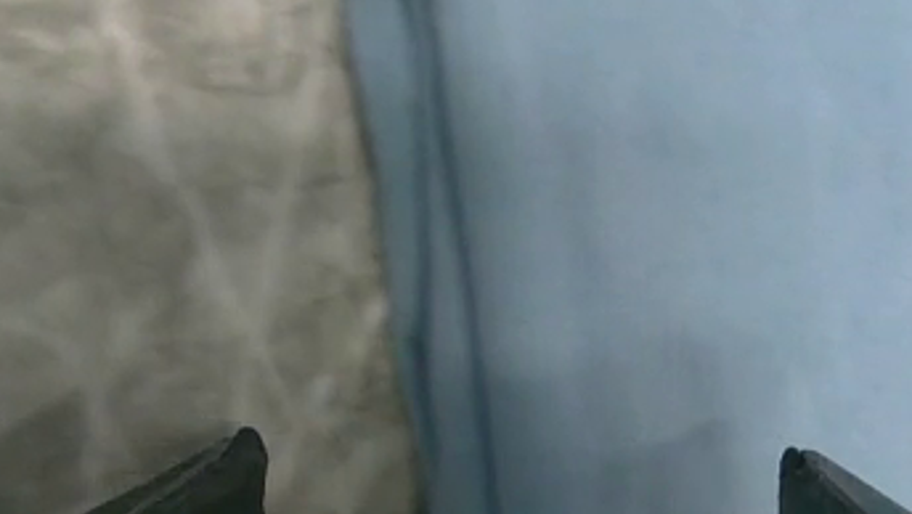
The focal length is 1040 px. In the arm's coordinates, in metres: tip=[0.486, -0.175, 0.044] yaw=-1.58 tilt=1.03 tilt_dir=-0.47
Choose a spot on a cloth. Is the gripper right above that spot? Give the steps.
Cloth: at (823, 56)
Spot straight below the gripper: (458, 455)
Offset right in the picture ≈ 0.072 m
Offset up in the picture ≈ 0.072 m
Picture right, in the arm's axes = (cos(yaw), sin(yaw)) = (cos(-1.58), sin(-1.58)) = (-0.009, -1.000)
Picture up, in the arm's axes = (-sin(yaw), cos(yaw)) = (1.000, -0.009)
Move = offset right * picture right + offset up * picture up = 0.072 * (-0.009, -1.000) + 0.072 * (1.000, -0.009) = (0.071, -0.073) m
Goal = tip + move = (0.486, -0.175) + (0.071, -0.073) = (0.557, -0.248) m
Distance to move = sqrt(0.071^2 + (-0.073)^2) = 0.102 m
Lined up (within 0.02 m)? 0.102 >= 0.02, so no
